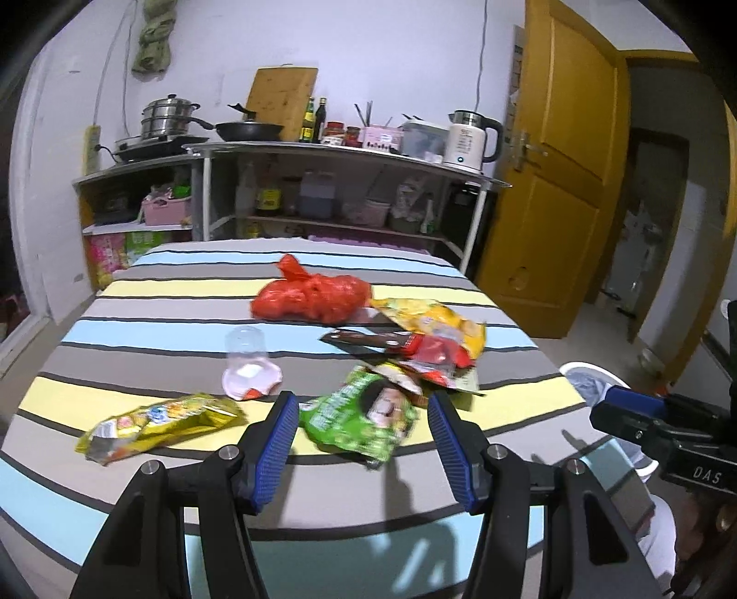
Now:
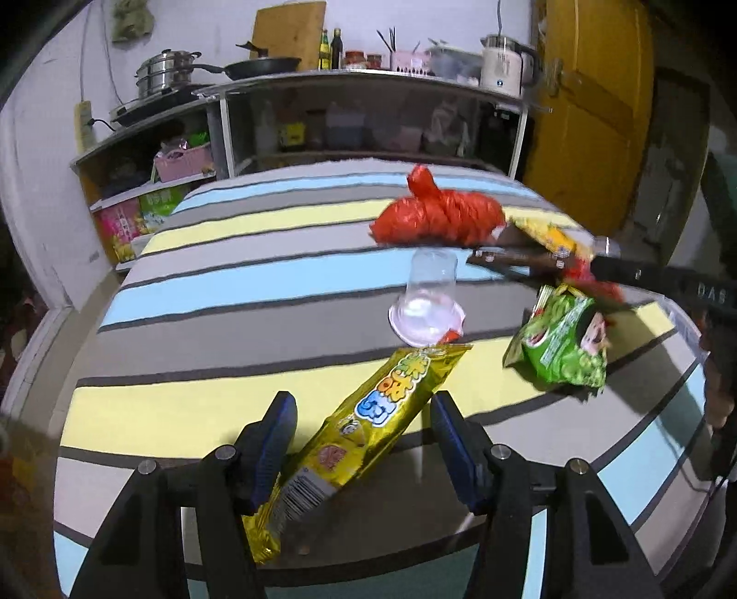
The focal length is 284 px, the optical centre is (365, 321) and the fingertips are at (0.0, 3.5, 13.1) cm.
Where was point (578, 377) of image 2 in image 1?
[351, 444]
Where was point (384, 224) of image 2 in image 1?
[258, 302]
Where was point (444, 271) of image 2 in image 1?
[247, 344]
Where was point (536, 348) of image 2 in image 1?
[307, 411]
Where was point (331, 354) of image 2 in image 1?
[174, 391]
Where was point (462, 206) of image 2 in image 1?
[319, 289]
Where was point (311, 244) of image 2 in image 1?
[206, 312]
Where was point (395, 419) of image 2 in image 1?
[165, 427]
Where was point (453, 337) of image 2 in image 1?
[256, 395]
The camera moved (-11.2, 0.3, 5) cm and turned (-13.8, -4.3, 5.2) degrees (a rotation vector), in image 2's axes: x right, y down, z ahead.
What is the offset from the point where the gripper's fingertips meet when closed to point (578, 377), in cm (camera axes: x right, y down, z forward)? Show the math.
Match in image 1: (351, 444)
Lens distortion: too large to triangulate
Depth ≈ 12.6 cm
Right of the camera ≈ 12.2 cm
Down from the camera ≈ 3.2 cm
Offset = (right, down, depth) − fingertips = (12.2, 3.2, 12.6) − (0.0, 3.5, 13.1) = (12.2, -0.3, -0.5) cm
Between the fingers? no
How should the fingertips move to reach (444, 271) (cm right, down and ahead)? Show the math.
Match in image 1: (247, 344)
Lens distortion: small
Corrected for the turn = (247, 344) rotated by (13.8, 4.3, -5.2) degrees = (270, 285)
Disparity in x = 270 − 444 = -174 px
Pixels from centre = 270 − 365 = -95 px
Depth = (focal length × move right − pixels from centre × move ahead) / disparity = (284 × (-11.2) − (-95) × 5) / (-174) = (-3180.8 − (-475)) / (-174) = -2705.8 / (-174) = 15.6 cm
Right of the camera ≈ 4.5 cm
Down from the camera ≈ -2.9 cm
Offset = (right, down, depth) − fingertips = (4.5, -2.9, 15.6) − (0.0, 3.5, 13.1) = (4.5, -6.4, 2.5) cm
Between the fingers? no
